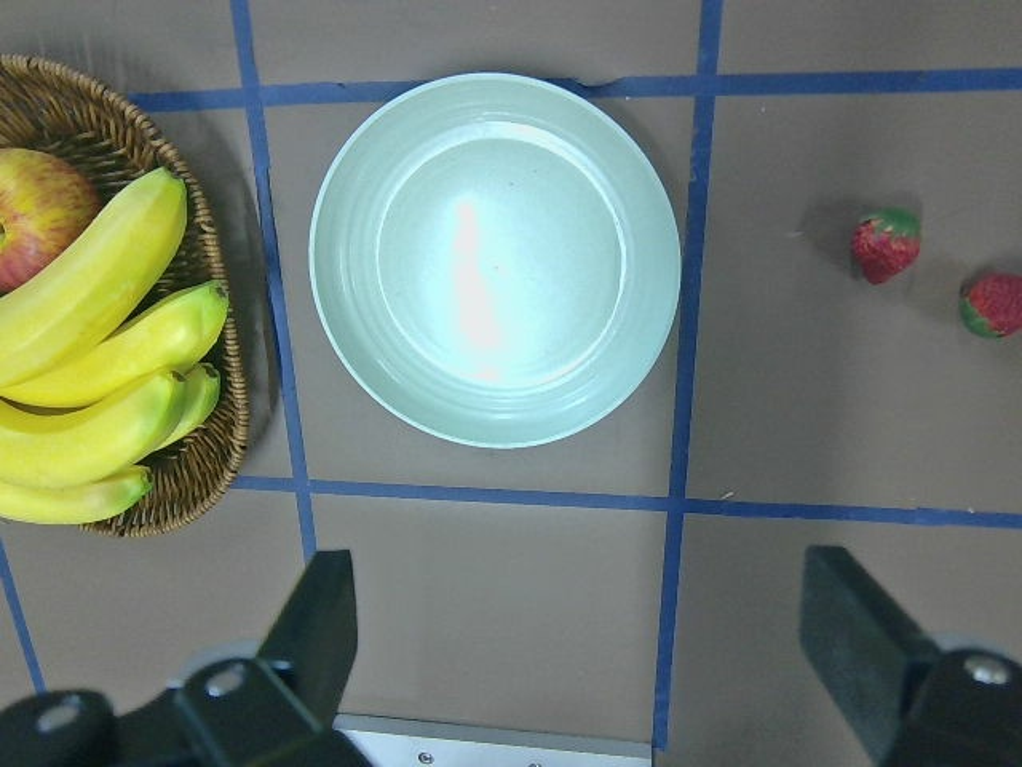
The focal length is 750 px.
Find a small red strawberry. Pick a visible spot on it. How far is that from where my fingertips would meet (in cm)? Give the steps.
Where the fingertips would meet: at (577, 562), depth: about 15.9 cm
Small red strawberry: at (885, 240), depth: about 35.9 cm
Ahead = object depth - fingertip depth = 35.9 - 15.9 = 20.0 cm
Right of the fingertips: about 16.3 cm
Down from the fingertips: about -10.6 cm
Distance = sqrt(ahead^2 + right^2 + down^2) = sqrt(20.0^2 + 16.3^2 + (-10.6)^2) = 27.9 cm
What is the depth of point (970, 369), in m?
0.403
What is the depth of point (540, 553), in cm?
47.8
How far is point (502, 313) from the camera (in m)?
0.417
